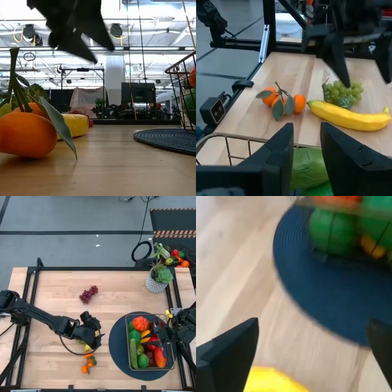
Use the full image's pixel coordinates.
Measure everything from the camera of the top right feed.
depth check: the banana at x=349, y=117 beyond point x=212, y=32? nope
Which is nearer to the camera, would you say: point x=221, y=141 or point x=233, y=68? point x=221, y=141
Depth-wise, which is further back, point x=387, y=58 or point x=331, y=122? point x=331, y=122
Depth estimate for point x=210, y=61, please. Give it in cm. approximately 251.8 centimeters
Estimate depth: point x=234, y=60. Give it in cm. approximately 253.8 centimeters
